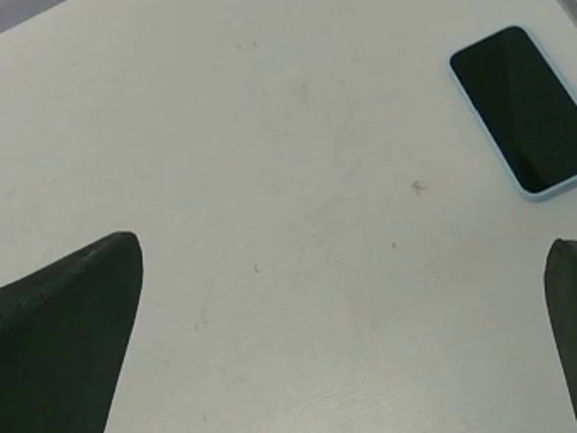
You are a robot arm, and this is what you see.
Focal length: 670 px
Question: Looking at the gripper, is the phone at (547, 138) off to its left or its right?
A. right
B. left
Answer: A. right

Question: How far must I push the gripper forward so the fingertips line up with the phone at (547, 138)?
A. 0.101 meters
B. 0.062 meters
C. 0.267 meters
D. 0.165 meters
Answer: C. 0.267 meters

